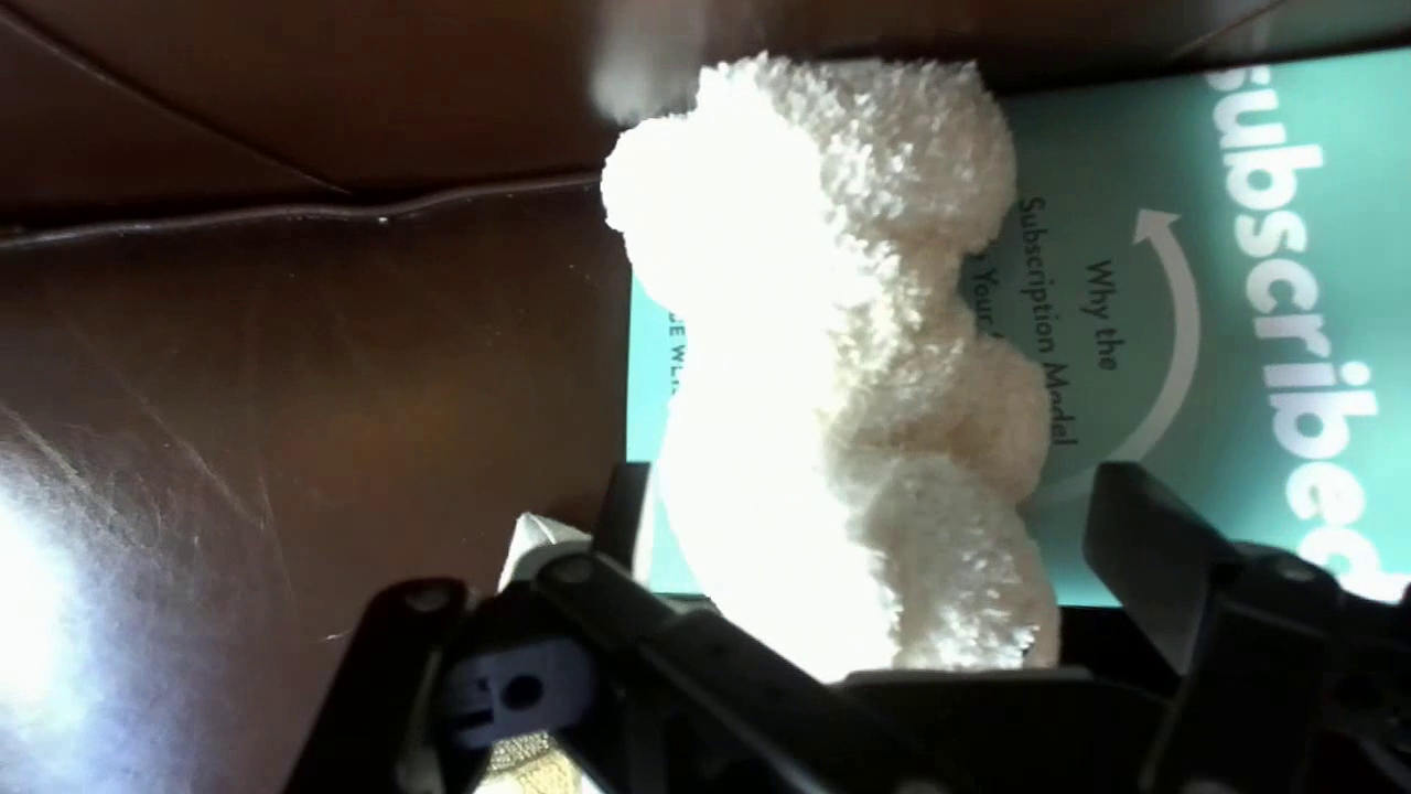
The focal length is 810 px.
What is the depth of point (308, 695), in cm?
28.4
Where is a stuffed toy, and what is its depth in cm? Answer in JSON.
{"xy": [838, 374], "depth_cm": 18.0}
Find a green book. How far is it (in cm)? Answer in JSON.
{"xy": [1224, 353], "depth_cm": 22.3}
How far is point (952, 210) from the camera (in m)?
0.188
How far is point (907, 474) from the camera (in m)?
0.166
